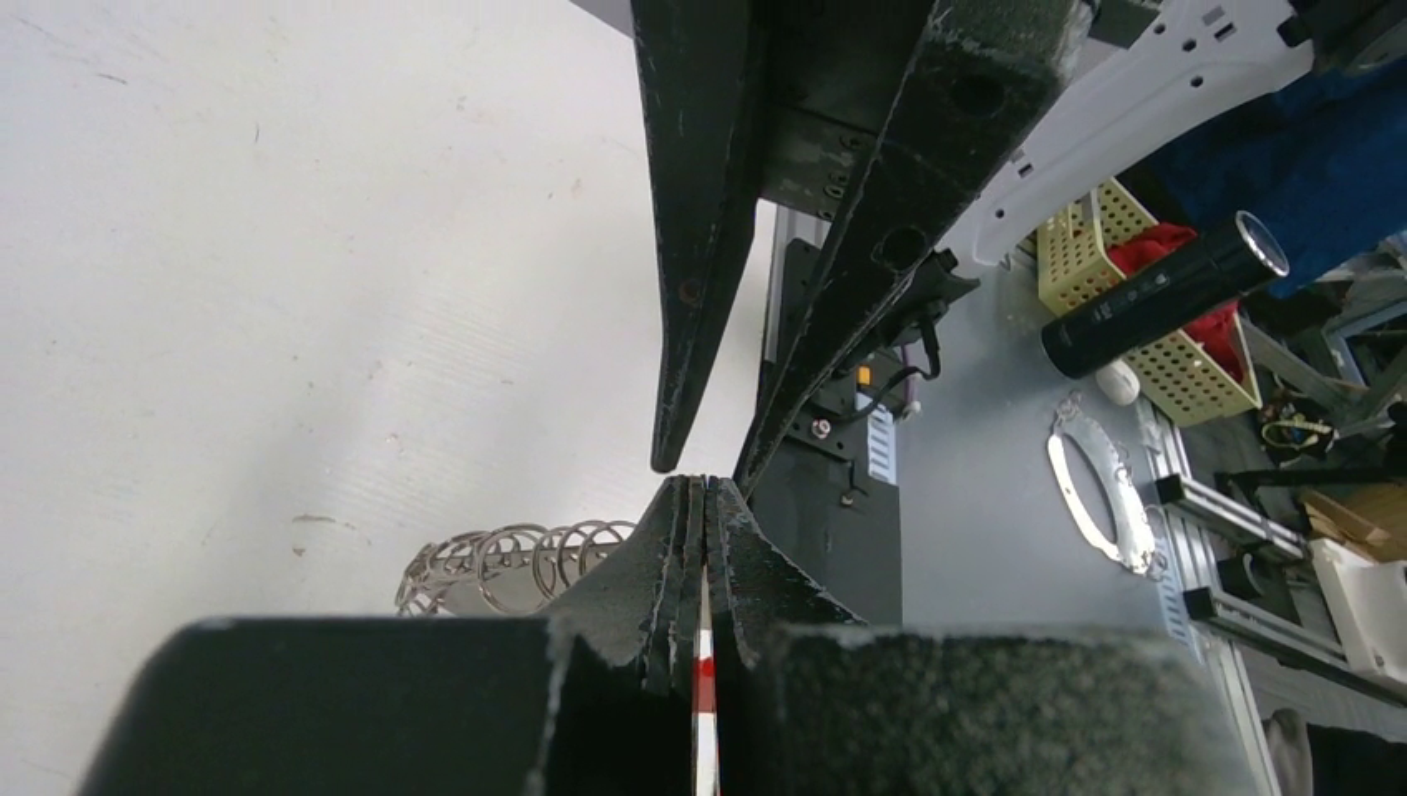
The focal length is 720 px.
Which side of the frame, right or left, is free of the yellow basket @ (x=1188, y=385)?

Left.

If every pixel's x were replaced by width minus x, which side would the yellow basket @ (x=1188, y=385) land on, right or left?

Left.

